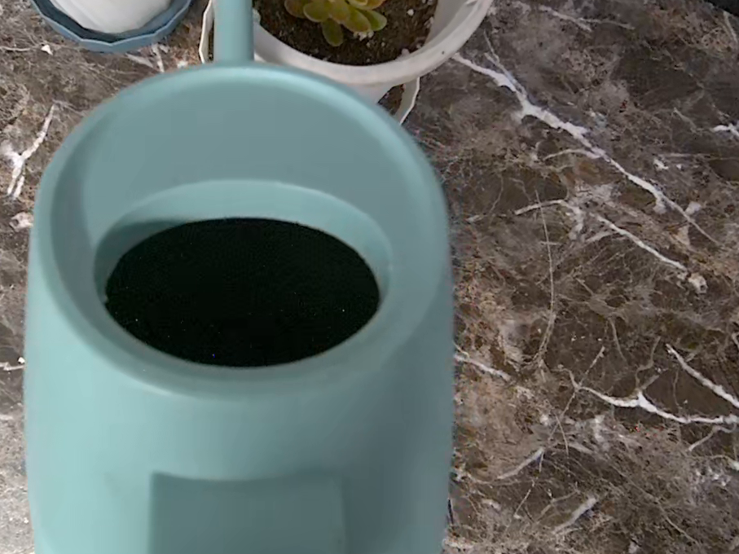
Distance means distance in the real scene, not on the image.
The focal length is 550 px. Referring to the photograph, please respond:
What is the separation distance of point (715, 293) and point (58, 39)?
0.550 metres

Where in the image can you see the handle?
(246,533)

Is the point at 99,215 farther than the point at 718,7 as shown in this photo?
No

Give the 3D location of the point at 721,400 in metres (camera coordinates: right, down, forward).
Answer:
(0.266, 0.091, 0.512)

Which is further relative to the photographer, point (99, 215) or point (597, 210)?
point (597, 210)

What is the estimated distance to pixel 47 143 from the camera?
1.171 ft

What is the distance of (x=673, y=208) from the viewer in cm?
51.5

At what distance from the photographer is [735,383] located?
51.7 cm

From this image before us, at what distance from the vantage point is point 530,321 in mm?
465

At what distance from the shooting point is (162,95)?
9.4 cm

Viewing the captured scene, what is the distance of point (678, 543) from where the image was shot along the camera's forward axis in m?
0.489

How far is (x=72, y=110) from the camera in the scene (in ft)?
1.197

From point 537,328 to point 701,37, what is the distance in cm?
27.7

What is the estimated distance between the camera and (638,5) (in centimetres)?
52.1

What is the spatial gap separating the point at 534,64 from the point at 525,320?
0.635 feet

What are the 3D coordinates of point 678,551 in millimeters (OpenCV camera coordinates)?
(226, 197, 488)

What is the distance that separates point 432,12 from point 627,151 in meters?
0.229

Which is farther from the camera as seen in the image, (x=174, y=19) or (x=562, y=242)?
(x=562, y=242)
